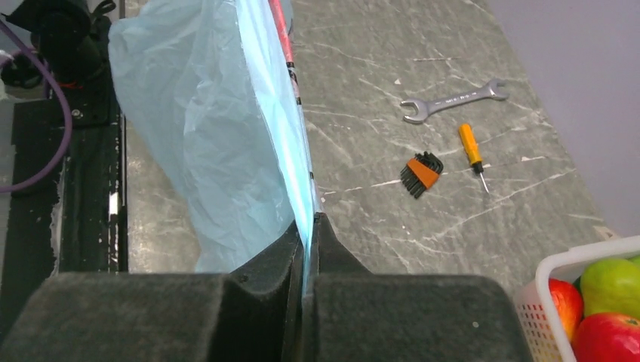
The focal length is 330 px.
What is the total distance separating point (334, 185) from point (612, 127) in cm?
44.2

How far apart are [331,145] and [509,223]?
29.6cm

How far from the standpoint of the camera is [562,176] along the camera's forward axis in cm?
54.8

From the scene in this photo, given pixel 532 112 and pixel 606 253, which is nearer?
pixel 606 253

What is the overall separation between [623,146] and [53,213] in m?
0.797

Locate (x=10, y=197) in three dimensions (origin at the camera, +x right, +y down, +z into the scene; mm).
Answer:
(-385, 22, 397)

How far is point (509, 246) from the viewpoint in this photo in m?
0.483

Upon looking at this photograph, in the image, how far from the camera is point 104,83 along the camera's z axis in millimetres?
467

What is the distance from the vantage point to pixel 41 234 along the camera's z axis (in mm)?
386

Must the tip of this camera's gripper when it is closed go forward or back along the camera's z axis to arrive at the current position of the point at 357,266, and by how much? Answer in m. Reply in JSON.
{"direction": "back", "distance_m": 0.065}

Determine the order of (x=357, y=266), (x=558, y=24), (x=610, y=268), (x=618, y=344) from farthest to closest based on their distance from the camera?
(x=558, y=24) → (x=610, y=268) → (x=618, y=344) → (x=357, y=266)

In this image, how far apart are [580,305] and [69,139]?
657mm

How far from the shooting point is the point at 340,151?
0.500 m

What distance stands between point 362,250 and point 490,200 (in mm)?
225

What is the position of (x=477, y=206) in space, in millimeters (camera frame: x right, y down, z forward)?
(233, 41, 501)

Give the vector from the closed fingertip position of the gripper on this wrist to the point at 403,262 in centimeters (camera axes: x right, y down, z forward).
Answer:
(11.2, 9.6, 29.9)

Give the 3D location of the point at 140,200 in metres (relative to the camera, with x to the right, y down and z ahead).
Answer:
(-0.243, 0.027, 0.425)

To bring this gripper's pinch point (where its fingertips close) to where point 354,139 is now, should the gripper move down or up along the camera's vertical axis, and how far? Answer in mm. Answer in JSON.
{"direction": "up", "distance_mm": 80}

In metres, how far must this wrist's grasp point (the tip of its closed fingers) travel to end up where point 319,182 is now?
0.326

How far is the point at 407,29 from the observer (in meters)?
0.625

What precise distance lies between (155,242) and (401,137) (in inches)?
15.14

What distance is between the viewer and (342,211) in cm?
46.3

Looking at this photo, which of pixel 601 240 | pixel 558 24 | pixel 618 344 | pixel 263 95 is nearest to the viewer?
pixel 263 95

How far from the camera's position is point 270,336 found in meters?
0.056

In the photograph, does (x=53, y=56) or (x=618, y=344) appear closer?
(x=618, y=344)

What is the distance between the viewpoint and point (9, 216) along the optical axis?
38.8 cm

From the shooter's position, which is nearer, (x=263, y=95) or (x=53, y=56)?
(x=263, y=95)
